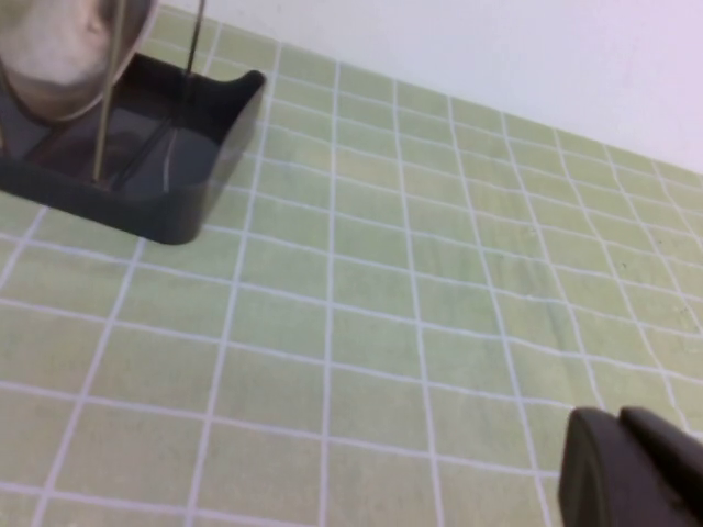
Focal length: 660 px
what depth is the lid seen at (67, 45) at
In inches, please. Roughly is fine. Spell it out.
Fourteen inches

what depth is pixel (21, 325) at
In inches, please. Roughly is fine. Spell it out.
Eleven inches

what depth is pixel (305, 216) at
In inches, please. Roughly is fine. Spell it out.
Fifteen inches

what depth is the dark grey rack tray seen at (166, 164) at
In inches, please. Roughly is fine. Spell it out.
Fifteen inches

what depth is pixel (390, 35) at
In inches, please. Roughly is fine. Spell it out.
Twenty-one inches

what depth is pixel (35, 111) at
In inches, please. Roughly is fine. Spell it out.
Twelve inches

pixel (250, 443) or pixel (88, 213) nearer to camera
Pixel (250, 443)

